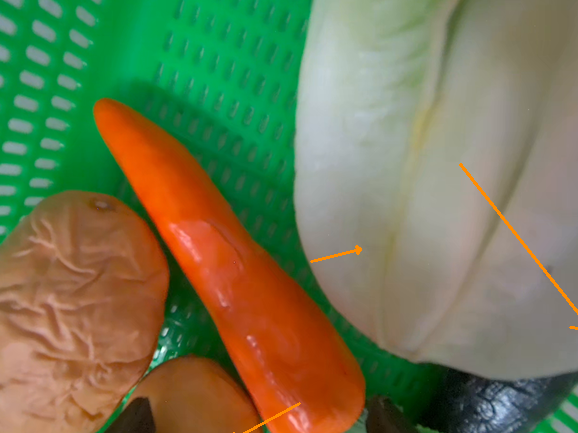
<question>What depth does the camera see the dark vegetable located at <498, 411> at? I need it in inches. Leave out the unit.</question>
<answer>4.7</answer>
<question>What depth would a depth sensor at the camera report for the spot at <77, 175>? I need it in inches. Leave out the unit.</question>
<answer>4.9</answer>
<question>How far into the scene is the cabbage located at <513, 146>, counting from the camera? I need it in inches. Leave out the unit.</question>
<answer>2.2</answer>
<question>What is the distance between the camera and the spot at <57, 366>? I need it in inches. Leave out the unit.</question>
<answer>3.3</answer>
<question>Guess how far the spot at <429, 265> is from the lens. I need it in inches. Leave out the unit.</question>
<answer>2.7</answer>
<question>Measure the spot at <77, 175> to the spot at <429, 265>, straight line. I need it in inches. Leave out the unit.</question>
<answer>5.2</answer>
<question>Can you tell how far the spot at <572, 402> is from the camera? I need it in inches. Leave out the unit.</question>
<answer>4.9</answer>
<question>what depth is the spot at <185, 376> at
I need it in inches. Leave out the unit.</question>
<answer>4.0</answer>
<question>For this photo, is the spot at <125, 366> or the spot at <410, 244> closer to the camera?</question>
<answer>spot at <410, 244></answer>
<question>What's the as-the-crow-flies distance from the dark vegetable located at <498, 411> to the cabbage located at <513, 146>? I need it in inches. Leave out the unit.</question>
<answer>4.3</answer>
